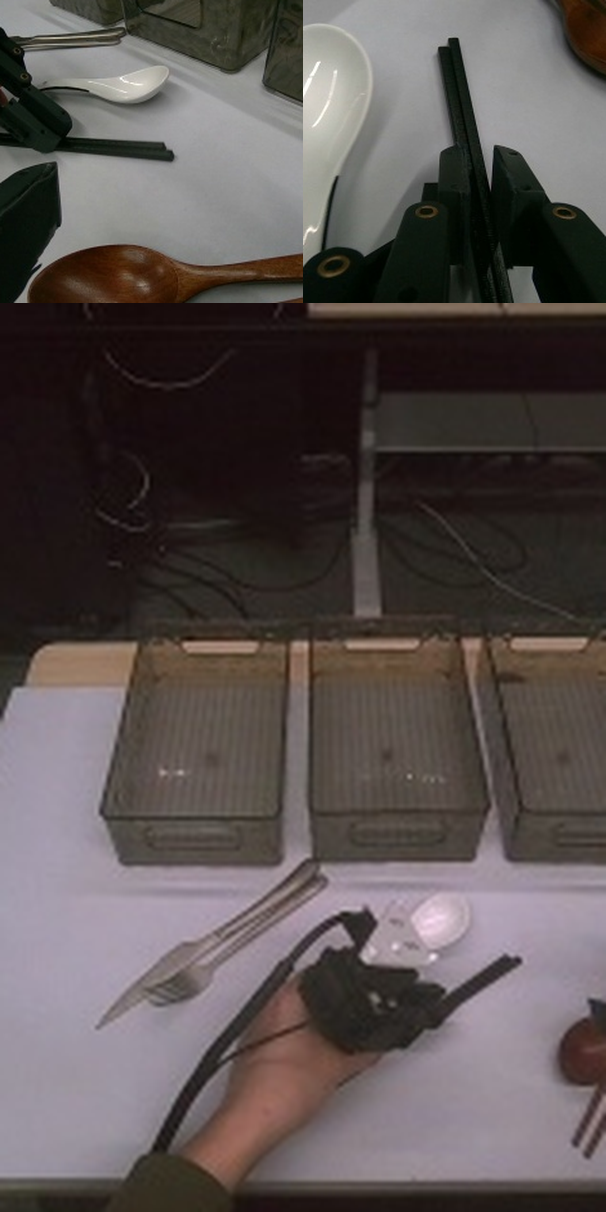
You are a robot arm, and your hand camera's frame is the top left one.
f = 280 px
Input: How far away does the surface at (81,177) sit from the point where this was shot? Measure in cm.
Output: 18.8 cm, roughly.
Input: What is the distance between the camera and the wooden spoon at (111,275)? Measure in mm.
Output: Maybe 132 mm.
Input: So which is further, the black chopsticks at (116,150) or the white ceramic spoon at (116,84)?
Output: That would be the white ceramic spoon.
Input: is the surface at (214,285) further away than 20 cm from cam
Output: no
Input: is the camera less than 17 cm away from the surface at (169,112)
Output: no
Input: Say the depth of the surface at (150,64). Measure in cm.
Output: The camera is 26.7 cm from the surface at (150,64).
